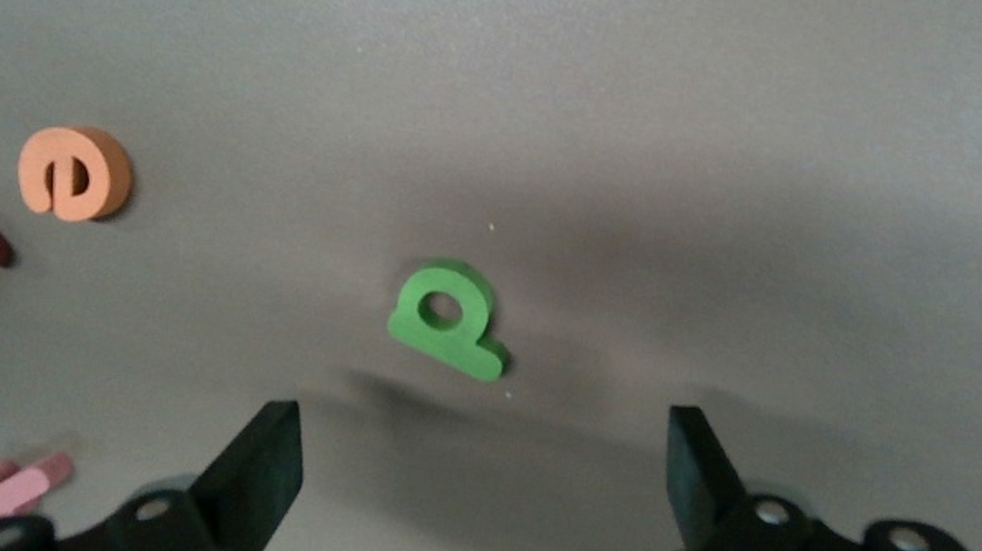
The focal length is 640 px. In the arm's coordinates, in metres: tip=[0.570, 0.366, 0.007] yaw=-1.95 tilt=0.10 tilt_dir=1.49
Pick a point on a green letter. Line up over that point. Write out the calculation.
Green letter: pixel (448, 319)
Spot straight below the gripper: (496, 399)
Error right in the picture ≈ -0.012 m
Error up in the picture ≈ 0.023 m
Picture right, in the arm's axes = (cos(yaw), sin(yaw)) = (cos(-1.95), sin(-1.95)) = (-0.370, -0.929)
Picture up, in the arm's axes = (-sin(yaw), cos(yaw)) = (0.929, -0.370)
Move = error right * picture right + error up * picture up = -0.012 * (-0.370, -0.929) + 0.023 * (0.929, -0.370) = (0.026, 0.003) m
New position = tip + move = (0.570, 0.366) + (0.026, 0.003) = (0.596, 0.369) m
Length of the move = sqrt(0.026^2 + 0.003^2) = 0.026 m
Lined up to begin with (within 0.02 m)? 0.026 >= 0.02, so no
